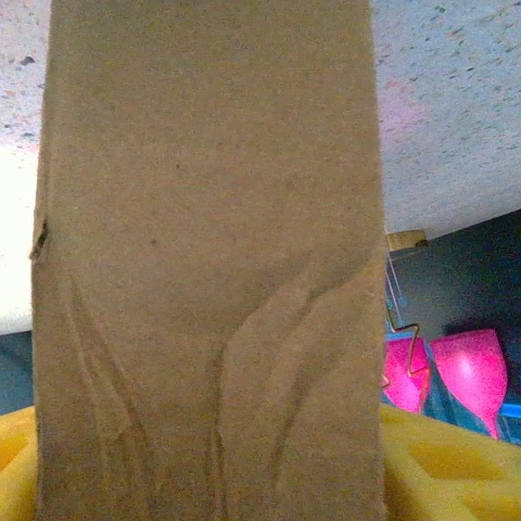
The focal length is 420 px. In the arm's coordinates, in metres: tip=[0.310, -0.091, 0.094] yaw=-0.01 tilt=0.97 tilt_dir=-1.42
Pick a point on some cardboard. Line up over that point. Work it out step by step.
Cardboard: pixel (206, 255)
Where the gripper would land: (139, 67)
Gap right in the image ≈ 0.006 m
Gap up in the image ≈ 0.038 m (measured in the arm's xy plane; from this camera angle, the point appears below the landing spot)
Image right, in the arm's axes = (cos(yaw), sin(yaw)) = (cos(-0.01), sin(-0.01)) = (1.000, -0.010)
Image up, in the arm's axes = (-sin(yaw), cos(yaw)) = (0.010, 1.000)
Move = gap right * image right + gap up * image up = 0.006 * (1.000, -0.010) + 0.038 * (0.010, 1.000) = (0.006, 0.038) m
New position = tip + move = (0.310, -0.091) + (0.006, 0.038) = (0.316, -0.053) m
Length of the move = sqrt(0.006^2 + 0.038^2) = 0.038 m
Lined up before the move (within 0.02 m)? 0.038 >= 0.02, so no
